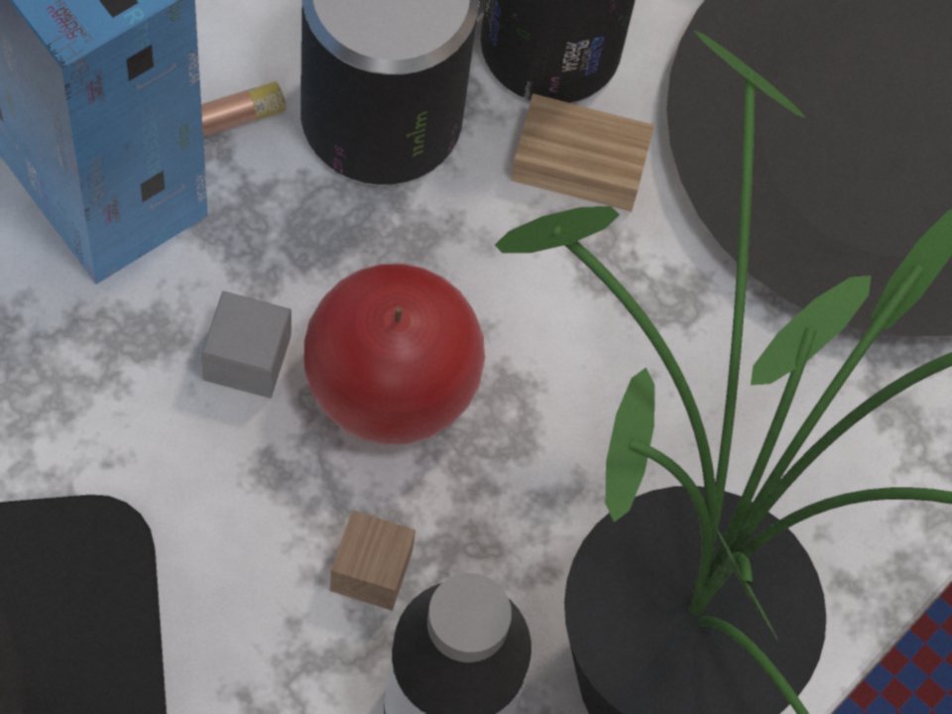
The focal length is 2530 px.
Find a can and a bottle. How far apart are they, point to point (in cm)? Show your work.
Can: at (385, 84), depth: about 105.0 cm
Bottle: at (458, 651), depth: about 91.2 cm
Offset across the image: about 22.1 cm
Depth offset = 105.0 - 91.2 = 13.8 cm
Straight-line distance = sqrt(offset across the image^2 + depth offset^2) = sqrt(22.1^2 + 13.8^2) = 26.1 cm
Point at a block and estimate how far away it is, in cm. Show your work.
Location: (582, 153)
Edges: (521, 137), (643, 168)
Span in pixels = sqrt((643 - 521)^2 + (168 - 137)^2) = 126 px
Actual span: about 5.6 cm
Distance = focal length * actual span / span in pixels = 2530 * 5.6 / 126 = 112.4 cm
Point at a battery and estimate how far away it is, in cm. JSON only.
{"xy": [242, 107], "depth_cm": 113.5}
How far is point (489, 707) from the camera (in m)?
0.947
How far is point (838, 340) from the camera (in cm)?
112.6
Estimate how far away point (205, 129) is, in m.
1.133
